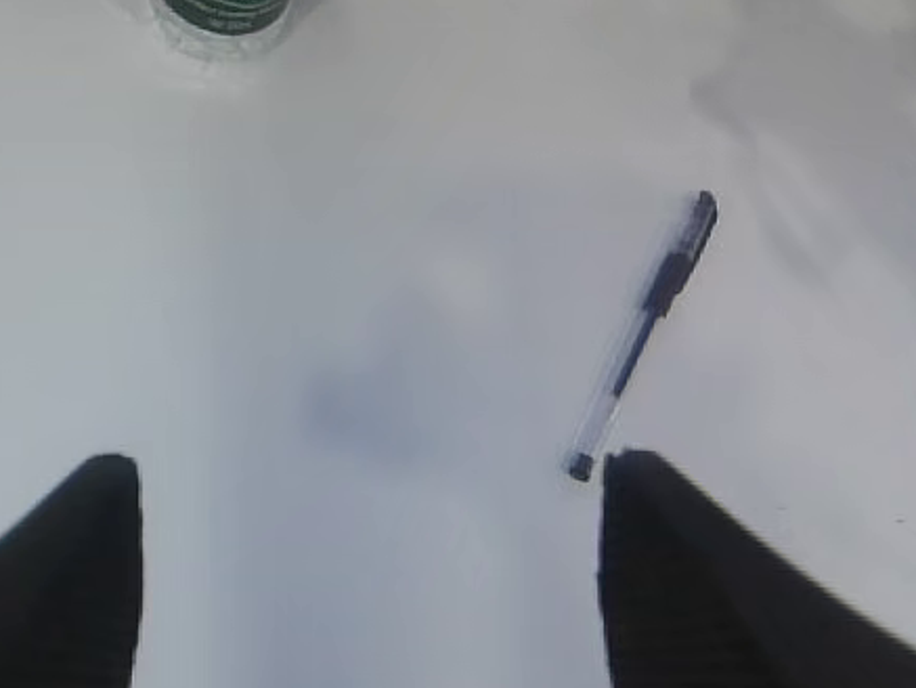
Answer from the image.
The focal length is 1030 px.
Q1. Of the two upright gridlines in a rule-of-thirds overlay, which one, left or right, is closer to the pen near <673, 273>?
A1. Right.

Q2. Suppose someone nudged the pen near <673, 273> farther from the gripper. In the camera's view, would it shift left or right?
A2. Right.

